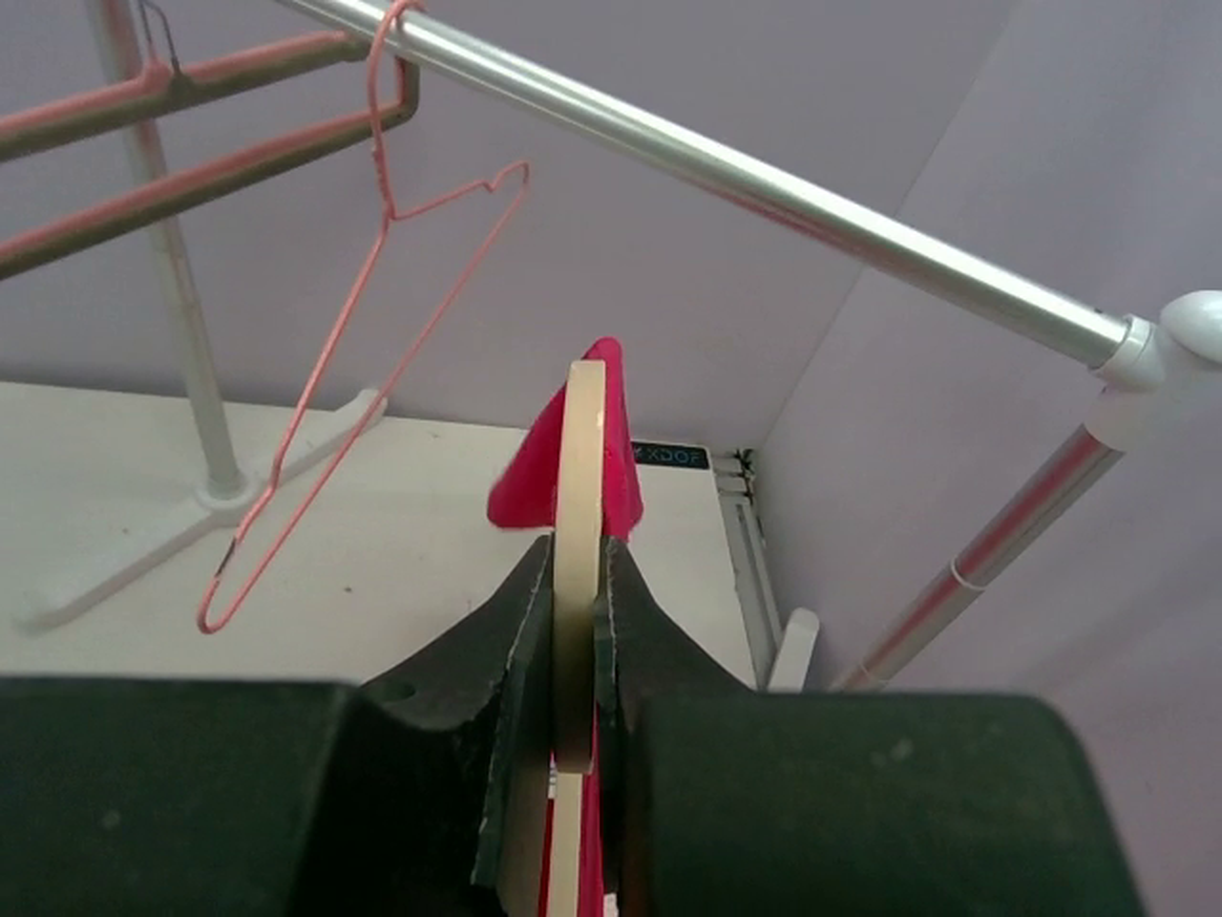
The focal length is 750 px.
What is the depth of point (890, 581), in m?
0.65
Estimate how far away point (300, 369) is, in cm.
78.3
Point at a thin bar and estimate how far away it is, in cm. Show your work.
Position in the image: (1024, 306)
Opposite edges: (390, 29), (1116, 347)
Size in the image = √((1116 - 390)² + (347 - 29)²) = 793 px
Actual size ≈ 31.3 cm
Distance = focal length · actual size / size in the image = 750 · 31.3 / 793 = 29.6 cm
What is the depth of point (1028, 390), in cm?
52.2
